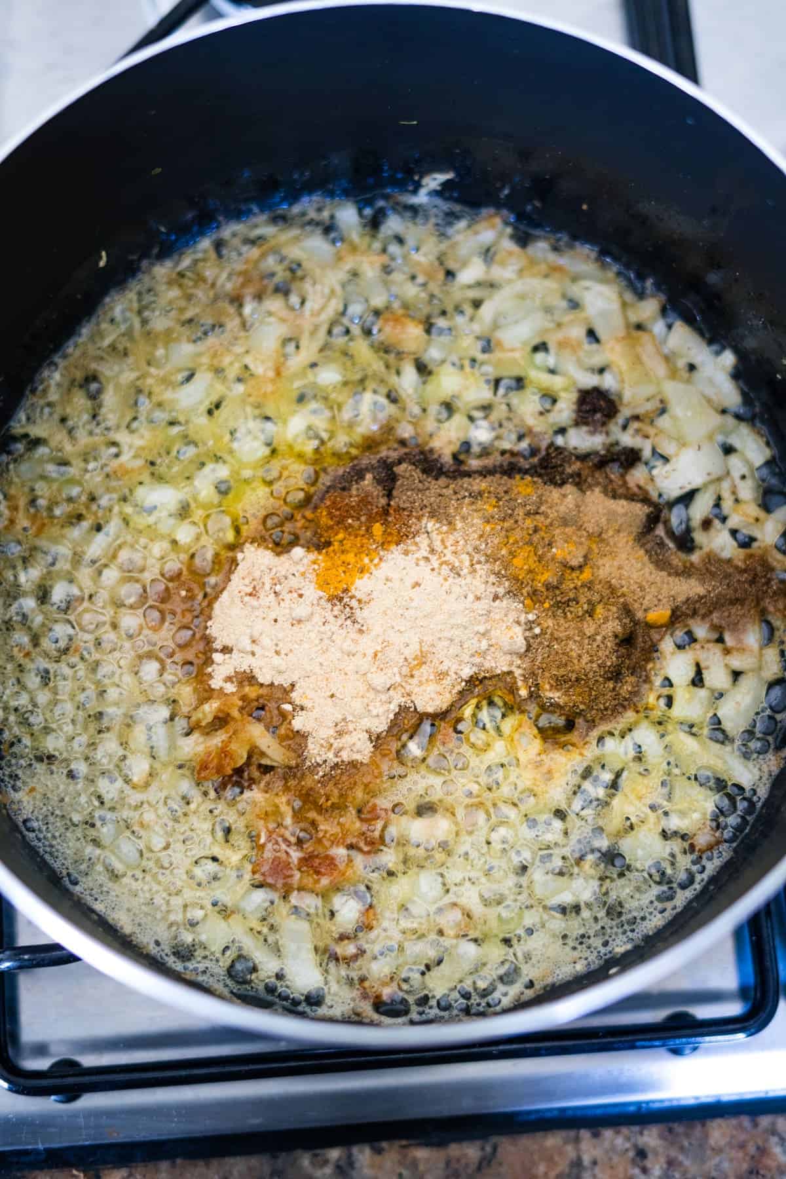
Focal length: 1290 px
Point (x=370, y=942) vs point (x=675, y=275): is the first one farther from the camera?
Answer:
no
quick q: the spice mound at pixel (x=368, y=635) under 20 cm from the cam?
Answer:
no
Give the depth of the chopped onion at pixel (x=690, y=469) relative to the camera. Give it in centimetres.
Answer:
37.2
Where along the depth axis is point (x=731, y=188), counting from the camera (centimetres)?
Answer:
35.3
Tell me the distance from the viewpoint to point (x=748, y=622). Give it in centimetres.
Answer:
36.2
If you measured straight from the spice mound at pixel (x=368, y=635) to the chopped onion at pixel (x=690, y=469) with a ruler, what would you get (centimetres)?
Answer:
10.7
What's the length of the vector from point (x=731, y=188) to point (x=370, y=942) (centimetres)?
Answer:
22.5
